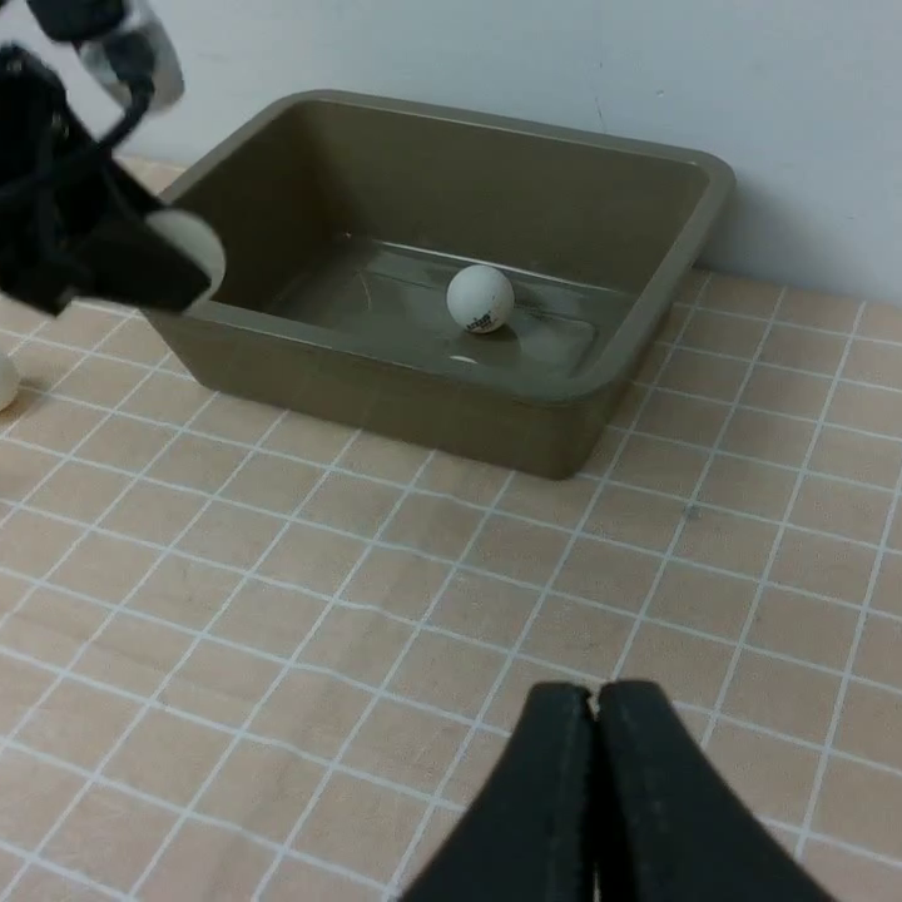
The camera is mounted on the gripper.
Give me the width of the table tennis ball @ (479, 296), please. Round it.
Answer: Best guess: 4 cm.
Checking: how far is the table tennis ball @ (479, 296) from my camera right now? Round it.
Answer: Roughly 66 cm.
